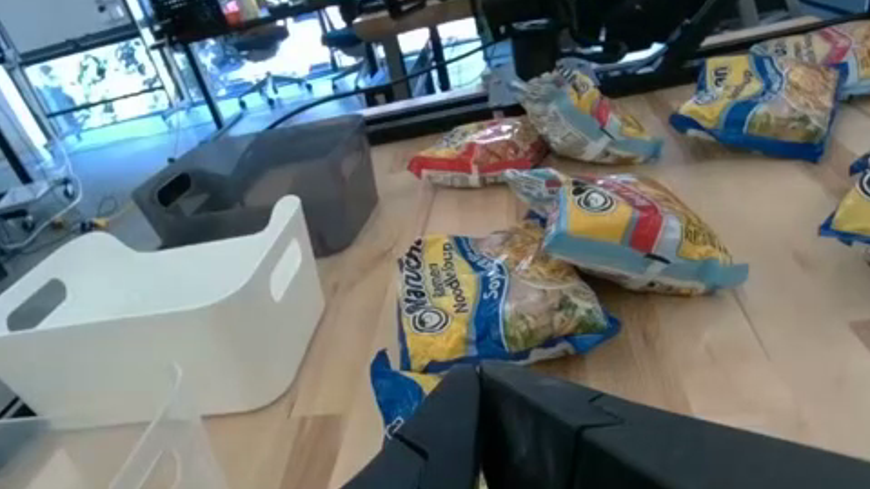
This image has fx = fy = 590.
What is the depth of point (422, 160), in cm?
57.1
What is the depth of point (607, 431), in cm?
6.3
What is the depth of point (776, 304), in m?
0.325
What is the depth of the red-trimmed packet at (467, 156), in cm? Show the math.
Physical size ≈ 12.8 cm
Edges: (409, 168), (541, 141)
Apparent size = √((541 - 409)² + (168 - 141)²) = 135 px
Depth = focal length · physical size / apparent size = 590 · 12.8 / 135 = 55.9 cm
